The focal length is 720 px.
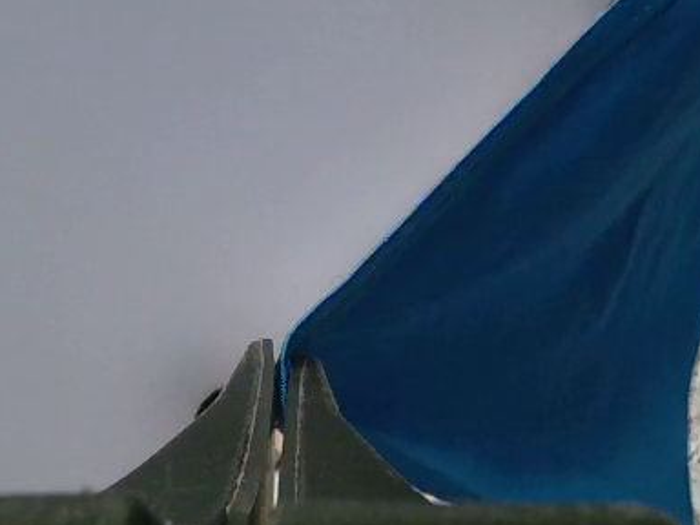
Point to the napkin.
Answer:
(591, 256)

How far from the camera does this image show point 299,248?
0.92 metres

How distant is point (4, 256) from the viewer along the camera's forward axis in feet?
2.33

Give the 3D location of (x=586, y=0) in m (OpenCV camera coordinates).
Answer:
(0.354, -0.393, 1.093)

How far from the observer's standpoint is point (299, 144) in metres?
0.88

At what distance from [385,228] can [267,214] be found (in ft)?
0.62

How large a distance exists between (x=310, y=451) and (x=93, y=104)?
0.70 metres

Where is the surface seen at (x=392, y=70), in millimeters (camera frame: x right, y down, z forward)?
(54, -245, 923)

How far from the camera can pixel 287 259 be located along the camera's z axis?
3.007 ft

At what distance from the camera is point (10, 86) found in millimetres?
670

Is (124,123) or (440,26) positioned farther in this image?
(440,26)

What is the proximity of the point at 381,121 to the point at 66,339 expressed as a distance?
0.47 metres

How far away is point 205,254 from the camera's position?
84.5 cm

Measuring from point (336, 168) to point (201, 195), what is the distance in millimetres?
187

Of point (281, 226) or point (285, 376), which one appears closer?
point (285, 376)

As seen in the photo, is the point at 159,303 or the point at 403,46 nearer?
the point at 159,303

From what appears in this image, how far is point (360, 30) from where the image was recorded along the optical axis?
87.5 centimetres

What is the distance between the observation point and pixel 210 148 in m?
0.81
